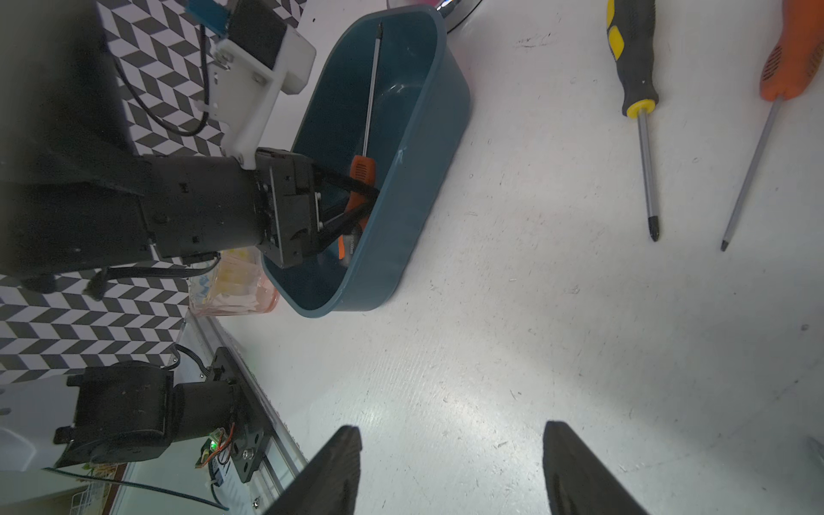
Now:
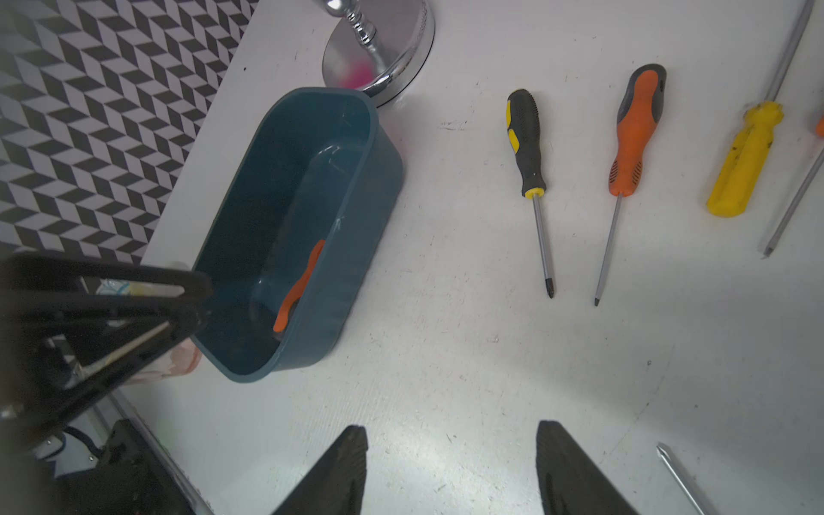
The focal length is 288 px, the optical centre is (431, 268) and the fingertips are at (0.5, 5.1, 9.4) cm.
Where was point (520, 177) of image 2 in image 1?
[622, 90]
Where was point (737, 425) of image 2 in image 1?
out of view
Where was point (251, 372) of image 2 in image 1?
[315, 308]
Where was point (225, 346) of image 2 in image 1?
[296, 286]
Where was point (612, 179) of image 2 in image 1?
[768, 74]
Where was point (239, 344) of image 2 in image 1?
[308, 285]
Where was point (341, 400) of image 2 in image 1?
[401, 345]
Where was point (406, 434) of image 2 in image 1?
[465, 385]
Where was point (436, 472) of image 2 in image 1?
[496, 428]
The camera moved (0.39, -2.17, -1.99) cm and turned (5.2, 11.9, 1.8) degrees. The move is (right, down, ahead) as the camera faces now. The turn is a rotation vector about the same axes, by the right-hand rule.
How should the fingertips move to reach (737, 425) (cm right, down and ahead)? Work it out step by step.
Match in image 1: out of view, so can't triangulate
Depth by eye ≈ 15.2 cm
Right of the camera ≈ 16.3 cm
Down from the camera ≈ 7.8 cm
Offset = (right, down, depth) - fingertips = (16.3, 7.8, 15.2) - (0.5, 5.1, 9.4) = (15.8, 2.7, 5.8) cm
Would the fingertips close on that exact spot? no
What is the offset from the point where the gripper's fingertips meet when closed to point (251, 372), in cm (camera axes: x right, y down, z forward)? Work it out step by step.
Match in image 1: (315, 308)
Lens distortion: small, but non-square pixels can throw off triangulation
Depth by eye ≈ 22.3 cm
Right of the camera ≈ -14.1 cm
Down from the camera ≈ 7.5 cm
Offset = (right, down, depth) - fingertips = (-14.1, 7.5, 22.3) - (0.5, 5.1, 9.4) = (-14.6, 2.4, 12.9) cm
Would the fingertips close on that exact spot? no
